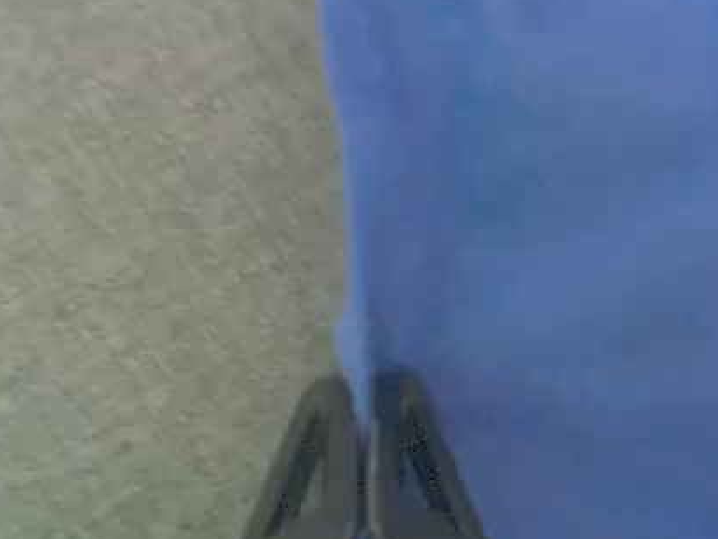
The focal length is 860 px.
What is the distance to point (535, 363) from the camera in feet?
0.34

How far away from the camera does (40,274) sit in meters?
0.11

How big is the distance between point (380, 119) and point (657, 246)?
0.04 meters

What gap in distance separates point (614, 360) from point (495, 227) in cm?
2.2

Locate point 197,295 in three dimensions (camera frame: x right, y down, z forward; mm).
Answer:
(-20, 3, 107)

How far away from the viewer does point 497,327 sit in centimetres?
10.4

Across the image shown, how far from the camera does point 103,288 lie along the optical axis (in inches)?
4.22

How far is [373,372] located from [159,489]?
2.8cm

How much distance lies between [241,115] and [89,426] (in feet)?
0.14

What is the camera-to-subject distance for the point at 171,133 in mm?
114

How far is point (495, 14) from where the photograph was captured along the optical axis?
11.3cm

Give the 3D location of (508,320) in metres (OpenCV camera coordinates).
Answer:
(0.018, 0.006, 0.105)

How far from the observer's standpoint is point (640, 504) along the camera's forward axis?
0.319 feet

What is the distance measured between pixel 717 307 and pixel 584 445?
0.02m

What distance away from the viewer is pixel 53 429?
0.10 metres

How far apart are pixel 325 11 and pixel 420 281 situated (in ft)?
0.12

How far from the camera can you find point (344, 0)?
0.11m

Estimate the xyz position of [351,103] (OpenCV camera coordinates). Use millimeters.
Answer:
(-1, -21, 110)
